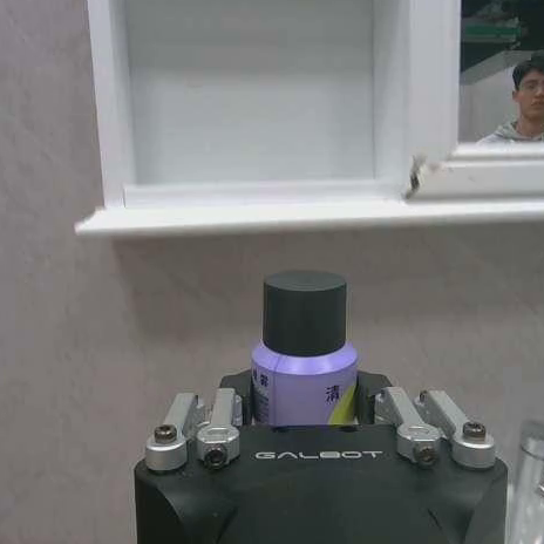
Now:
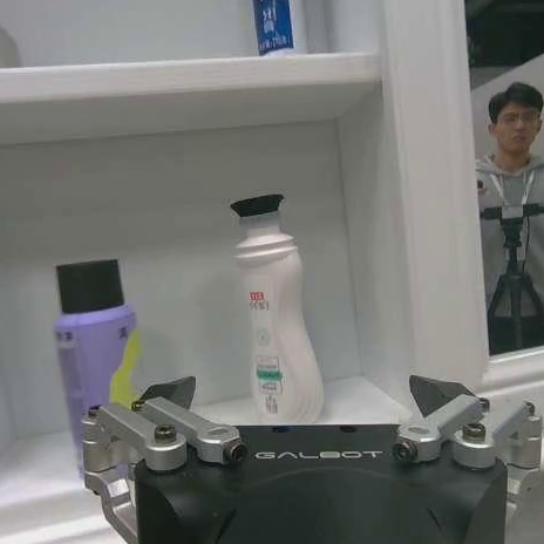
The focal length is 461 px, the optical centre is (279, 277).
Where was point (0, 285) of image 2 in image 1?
[137, 83]
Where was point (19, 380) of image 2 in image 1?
[141, 151]
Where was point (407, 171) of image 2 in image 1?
[421, 11]
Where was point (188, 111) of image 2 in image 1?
out of view
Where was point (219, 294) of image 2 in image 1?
[281, 116]
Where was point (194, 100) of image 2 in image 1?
out of view
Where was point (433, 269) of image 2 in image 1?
[430, 78]
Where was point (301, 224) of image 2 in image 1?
[345, 73]
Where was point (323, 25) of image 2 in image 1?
out of view
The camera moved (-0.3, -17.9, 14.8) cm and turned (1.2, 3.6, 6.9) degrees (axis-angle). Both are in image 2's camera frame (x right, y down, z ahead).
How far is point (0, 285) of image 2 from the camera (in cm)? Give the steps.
In image 1: (137, 83)
Lens distortion: small
With the camera's turn undone = (137, 83) rotated by (-1.2, -3.6, -6.9) degrees = (84, 110)
Disparity in y = 110 - 285 = -175 px
Pixels from centre = 110 - 277 = -167 px
Depth = (focal length · move down - pixels from centre · move ahead) / disparity = (461 · (-17.9) - (-167) · 14.8) / (-175) = (-8251.9 - (-2471.6)) / (-175) = -5780.3 / (-175) = 33.0 cm
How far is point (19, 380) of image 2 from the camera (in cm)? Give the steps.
In image 1: (141, 151)
Lens distortion: small
With the camera's turn undone = (141, 151) rotated by (-1.2, -3.6, -6.9) degrees = (96, 178)
Disparity in y = 178 - 380 = -202 px
Pixels from centre = 178 - 277 = -99 px
Depth = (focal length · move down - pixels from centre · move ahead) / disparity = (461 · (-17.9) - (-99) · 14.8) / (-202) = (-8251.9 - (-1465.2)) / (-202) = -6786.7 / (-202) = 33.6 cm
